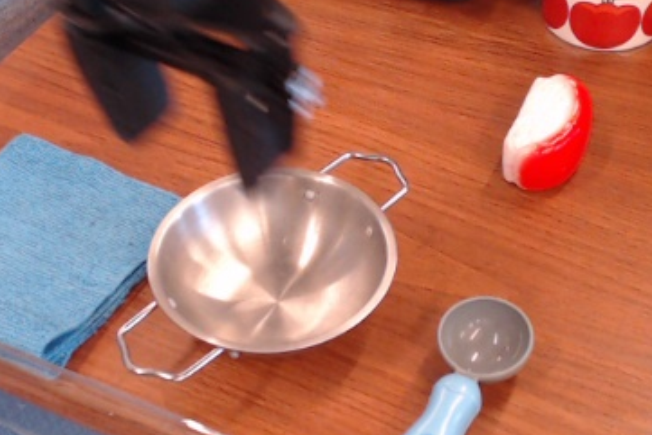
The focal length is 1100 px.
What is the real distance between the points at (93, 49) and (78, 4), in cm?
1.6
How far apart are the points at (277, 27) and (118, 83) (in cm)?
8.2
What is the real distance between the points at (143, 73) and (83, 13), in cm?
3.2
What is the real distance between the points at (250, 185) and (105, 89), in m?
0.060
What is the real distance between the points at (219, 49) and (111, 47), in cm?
4.5
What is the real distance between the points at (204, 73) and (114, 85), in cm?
4.3
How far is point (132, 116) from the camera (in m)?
0.380
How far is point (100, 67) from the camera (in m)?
0.359
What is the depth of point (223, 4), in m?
0.323
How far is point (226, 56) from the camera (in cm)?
33.5
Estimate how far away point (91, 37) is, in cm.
35.1
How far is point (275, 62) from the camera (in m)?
0.326
